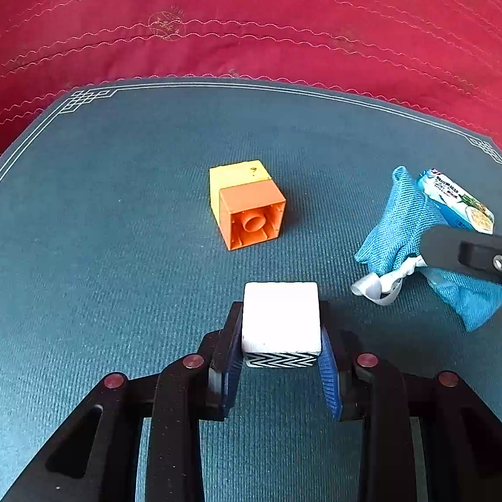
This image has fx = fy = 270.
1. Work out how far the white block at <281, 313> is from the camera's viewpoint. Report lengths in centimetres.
About 10.6cm.
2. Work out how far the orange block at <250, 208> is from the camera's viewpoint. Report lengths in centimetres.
About 13.6cm.
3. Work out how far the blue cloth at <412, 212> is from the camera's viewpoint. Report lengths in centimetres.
About 13.4cm.
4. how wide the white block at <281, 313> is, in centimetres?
About 3.0cm, judging by the image.
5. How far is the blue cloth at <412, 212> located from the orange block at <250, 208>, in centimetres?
They're about 8.5cm apart.
